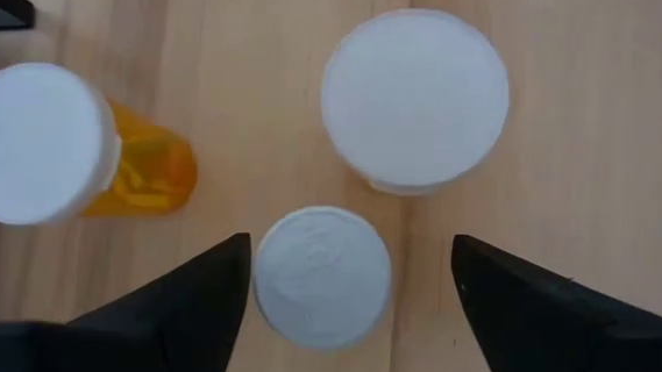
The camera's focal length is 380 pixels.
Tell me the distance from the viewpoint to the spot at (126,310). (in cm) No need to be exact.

6 centimetres

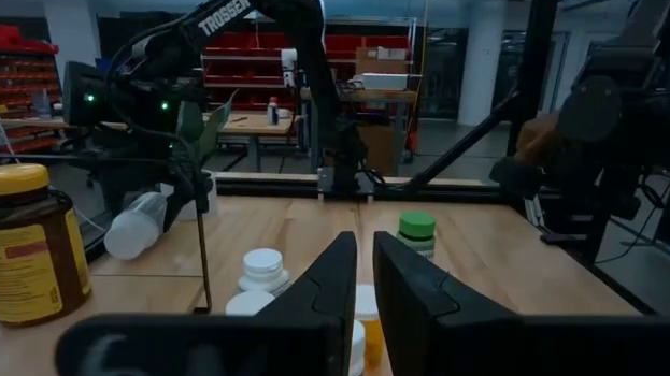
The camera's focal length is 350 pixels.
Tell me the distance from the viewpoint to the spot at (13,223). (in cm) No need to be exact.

28 centimetres

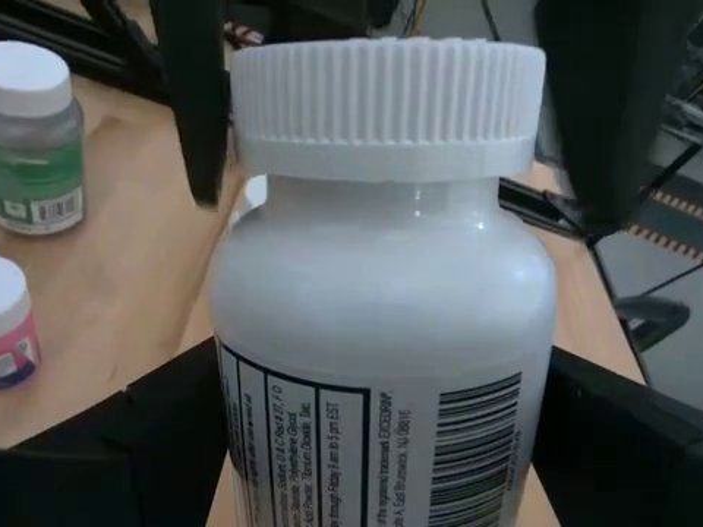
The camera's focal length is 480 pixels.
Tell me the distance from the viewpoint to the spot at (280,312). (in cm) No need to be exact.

7 centimetres

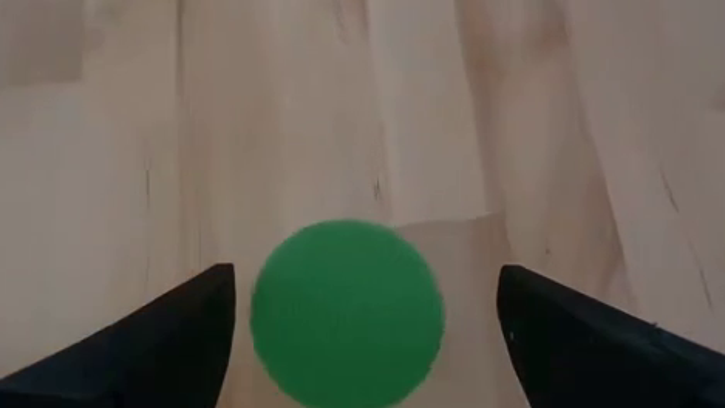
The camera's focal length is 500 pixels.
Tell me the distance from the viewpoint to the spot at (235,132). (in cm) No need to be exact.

23 centimetres

